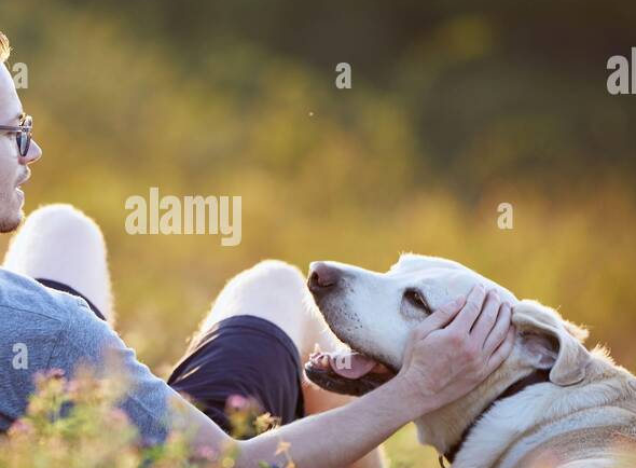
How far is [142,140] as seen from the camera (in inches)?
541

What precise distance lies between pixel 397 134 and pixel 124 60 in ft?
11.9

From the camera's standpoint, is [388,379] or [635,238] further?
[635,238]

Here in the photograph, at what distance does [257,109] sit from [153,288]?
719 cm

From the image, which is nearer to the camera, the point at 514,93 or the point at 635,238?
the point at 635,238

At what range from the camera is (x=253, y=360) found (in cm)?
403

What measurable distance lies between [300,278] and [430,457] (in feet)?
4.79

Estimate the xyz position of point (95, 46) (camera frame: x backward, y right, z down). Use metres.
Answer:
(-15.76, -2.60, -2.19)

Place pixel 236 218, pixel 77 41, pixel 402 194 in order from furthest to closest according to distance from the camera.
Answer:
1. pixel 77 41
2. pixel 402 194
3. pixel 236 218

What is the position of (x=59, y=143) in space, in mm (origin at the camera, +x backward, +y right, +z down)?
(-12805, -2458, -862)

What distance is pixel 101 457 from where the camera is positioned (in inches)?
104

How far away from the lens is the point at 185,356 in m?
4.19

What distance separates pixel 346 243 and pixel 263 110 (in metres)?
5.20

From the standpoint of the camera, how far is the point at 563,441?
3811 mm

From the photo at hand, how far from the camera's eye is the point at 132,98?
47.8 feet

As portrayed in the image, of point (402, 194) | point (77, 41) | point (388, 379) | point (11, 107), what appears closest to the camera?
point (11, 107)

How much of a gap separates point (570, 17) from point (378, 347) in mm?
20421

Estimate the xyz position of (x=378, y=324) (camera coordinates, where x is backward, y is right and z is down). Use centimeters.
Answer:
(-412, 18, 27)

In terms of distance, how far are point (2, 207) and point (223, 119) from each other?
11333mm

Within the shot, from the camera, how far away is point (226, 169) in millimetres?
13176

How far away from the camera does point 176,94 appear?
15.5 meters

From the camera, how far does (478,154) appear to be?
1528 centimetres
